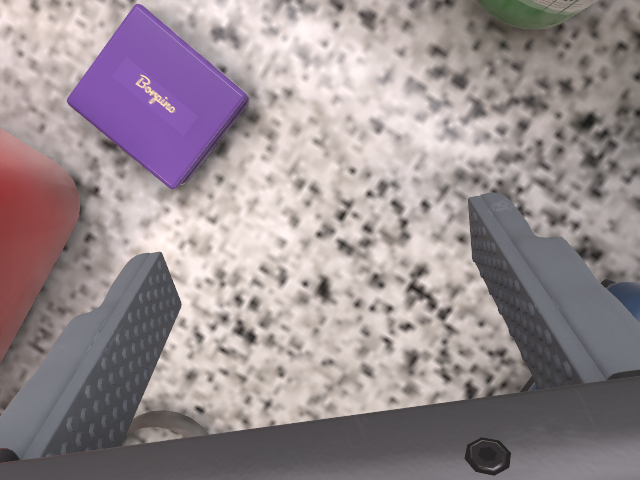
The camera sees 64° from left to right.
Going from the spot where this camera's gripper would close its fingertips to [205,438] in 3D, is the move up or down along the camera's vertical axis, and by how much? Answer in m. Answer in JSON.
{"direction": "down", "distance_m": 0.021}

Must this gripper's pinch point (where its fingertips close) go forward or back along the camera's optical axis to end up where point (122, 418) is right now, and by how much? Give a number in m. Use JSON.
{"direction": "back", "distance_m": 0.037}

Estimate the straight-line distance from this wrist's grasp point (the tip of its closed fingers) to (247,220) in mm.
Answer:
133

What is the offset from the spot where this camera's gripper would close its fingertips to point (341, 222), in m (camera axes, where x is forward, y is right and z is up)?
(0.125, 0.013, 0.013)

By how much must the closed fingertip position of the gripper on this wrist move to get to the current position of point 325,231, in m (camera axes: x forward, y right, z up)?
(0.126, 0.004, 0.009)

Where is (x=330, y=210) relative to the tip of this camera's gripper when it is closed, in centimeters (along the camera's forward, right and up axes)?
(12.4, 0.7, 2.0)

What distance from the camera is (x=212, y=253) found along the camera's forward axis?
0.283 meters

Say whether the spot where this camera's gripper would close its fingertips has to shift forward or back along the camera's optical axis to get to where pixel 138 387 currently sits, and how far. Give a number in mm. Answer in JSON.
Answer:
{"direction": "back", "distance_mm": 28}

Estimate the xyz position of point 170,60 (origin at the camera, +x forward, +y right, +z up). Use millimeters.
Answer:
(251, -73, 87)

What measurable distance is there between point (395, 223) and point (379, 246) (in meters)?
0.015

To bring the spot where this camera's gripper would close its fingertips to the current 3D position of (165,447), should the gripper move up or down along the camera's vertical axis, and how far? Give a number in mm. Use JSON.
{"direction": "down", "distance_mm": 23}

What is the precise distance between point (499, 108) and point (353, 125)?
0.075 m

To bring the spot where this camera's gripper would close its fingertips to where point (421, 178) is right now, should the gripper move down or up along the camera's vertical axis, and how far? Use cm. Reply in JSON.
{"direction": "up", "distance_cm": 3.6}

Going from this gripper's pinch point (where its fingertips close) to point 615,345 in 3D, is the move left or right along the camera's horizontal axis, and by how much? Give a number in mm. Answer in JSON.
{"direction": "right", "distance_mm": 48}

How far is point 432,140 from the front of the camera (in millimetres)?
269

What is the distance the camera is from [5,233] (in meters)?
0.211

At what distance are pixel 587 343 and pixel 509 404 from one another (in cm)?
3.1

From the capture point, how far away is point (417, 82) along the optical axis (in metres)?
0.265

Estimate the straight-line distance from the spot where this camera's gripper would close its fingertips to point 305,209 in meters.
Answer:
0.126

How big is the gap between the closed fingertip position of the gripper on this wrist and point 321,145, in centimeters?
13.1
